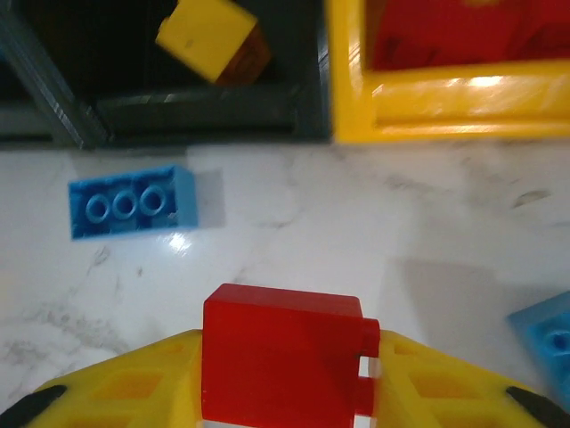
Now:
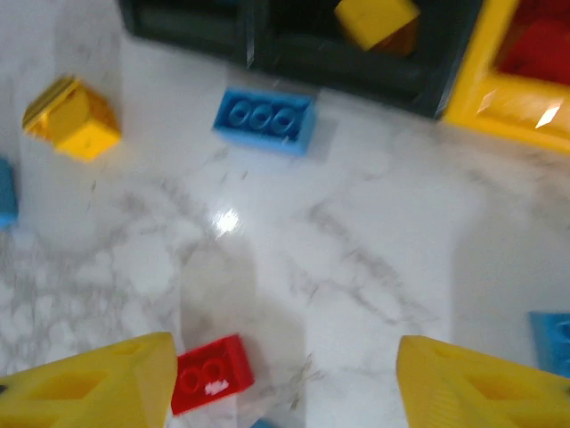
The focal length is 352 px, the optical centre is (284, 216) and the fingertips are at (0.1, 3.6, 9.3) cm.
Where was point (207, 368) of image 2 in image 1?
out of view
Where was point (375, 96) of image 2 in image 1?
[248, 138]
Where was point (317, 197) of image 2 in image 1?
[233, 267]
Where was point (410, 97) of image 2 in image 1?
[287, 129]
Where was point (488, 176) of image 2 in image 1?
[409, 179]
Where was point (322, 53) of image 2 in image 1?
[163, 105]
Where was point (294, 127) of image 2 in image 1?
[169, 201]
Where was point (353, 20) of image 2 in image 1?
[182, 52]
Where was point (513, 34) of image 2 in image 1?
[373, 22]
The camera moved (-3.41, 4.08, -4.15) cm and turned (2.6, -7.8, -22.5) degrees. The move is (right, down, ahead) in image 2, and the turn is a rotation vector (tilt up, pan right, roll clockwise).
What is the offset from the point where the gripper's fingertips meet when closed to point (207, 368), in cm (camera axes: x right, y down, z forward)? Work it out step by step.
In image 1: out of view, so can't triangulate
Depth by eye ≈ 20.7 cm
Right of the camera = (x - centre x) × depth / focal length = (207 - 284) × 20.7 / 352 = -4.5 cm
Down from the camera = (y - centre y) × depth / focal length = (368 - 216) × 20.7 / 352 = 8.9 cm
Offset = (right, down, depth) - fingertips = (-4.5, 8.9, 20.7) - (0.1, 3.6, 9.3) = (-4.6, 5.3, 11.4) cm
Between the fingers? no
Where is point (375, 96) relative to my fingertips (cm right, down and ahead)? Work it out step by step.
In image 1: (248, 138)
Lens distortion: small
With the camera's turn undone = (248, 138) rotated by (-2.6, 7.8, 22.5) degrees = (324, 156)
Parallax in y = 156 - 96 = 60 px
Pixels from centre = 156 - 216 = -60 px
Depth = (focal length × move down - pixels from centre × move ahead) / parallax = (352 × 4.08 - (-60) × (-4.15)) / 60 = (1436.16 - 249) / 60 = 1187.16 / 60 = 19.8 cm
Right of the camera = (x - centre x) × depth / focal length = (375 - 284) × 19.8 / 352 = 5.1 cm
Down from the camera = (y - centre y) × depth / focal length = (96 - 216) × 19.8 / 352 = -6.8 cm
Offset = (right, down, depth) - fingertips = (5.1, -6.8, 19.8) - (0.1, 3.6, 9.3) = (5.0, -10.4, 10.5) cm
Between the fingers? no
